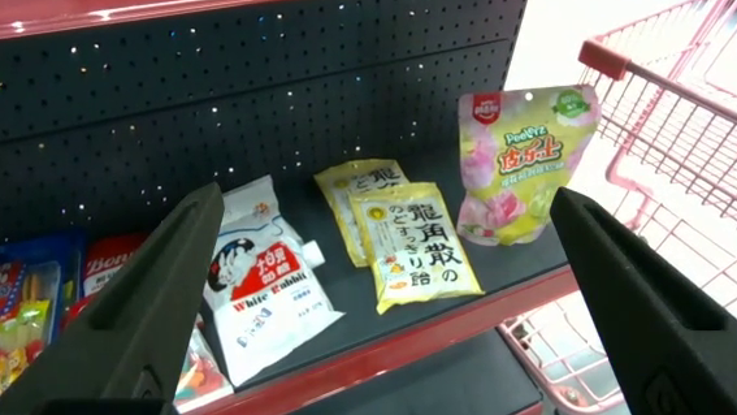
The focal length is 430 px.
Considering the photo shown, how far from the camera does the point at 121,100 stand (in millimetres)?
485

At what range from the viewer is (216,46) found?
1.618 ft

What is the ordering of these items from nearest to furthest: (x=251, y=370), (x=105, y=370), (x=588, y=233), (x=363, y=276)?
(x=105, y=370), (x=588, y=233), (x=251, y=370), (x=363, y=276)

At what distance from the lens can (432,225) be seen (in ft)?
1.881

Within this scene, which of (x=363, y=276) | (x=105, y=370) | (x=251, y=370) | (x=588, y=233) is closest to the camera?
(x=105, y=370)

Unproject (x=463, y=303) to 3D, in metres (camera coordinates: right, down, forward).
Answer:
(0.115, 0.118, 0.519)

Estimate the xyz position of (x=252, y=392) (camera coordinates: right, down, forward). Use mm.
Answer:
(-122, 195, 440)

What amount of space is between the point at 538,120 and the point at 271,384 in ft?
1.383

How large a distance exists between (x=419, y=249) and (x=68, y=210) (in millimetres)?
452

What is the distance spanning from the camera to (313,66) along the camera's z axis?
0.557 m

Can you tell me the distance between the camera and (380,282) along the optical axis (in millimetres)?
510

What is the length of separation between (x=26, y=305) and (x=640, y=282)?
1.876 ft

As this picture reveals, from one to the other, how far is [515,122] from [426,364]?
560 mm

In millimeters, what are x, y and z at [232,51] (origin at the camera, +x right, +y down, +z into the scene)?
(-161, -184, 503)

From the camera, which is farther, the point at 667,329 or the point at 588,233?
the point at 588,233

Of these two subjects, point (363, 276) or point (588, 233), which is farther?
point (363, 276)

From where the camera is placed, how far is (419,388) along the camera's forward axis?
0.834m

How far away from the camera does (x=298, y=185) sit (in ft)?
2.136

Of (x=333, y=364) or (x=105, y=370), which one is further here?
(x=333, y=364)

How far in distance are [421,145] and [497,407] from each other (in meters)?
0.528

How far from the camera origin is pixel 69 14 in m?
0.154

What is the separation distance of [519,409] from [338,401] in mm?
351

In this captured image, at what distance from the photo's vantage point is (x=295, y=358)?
18.06 inches
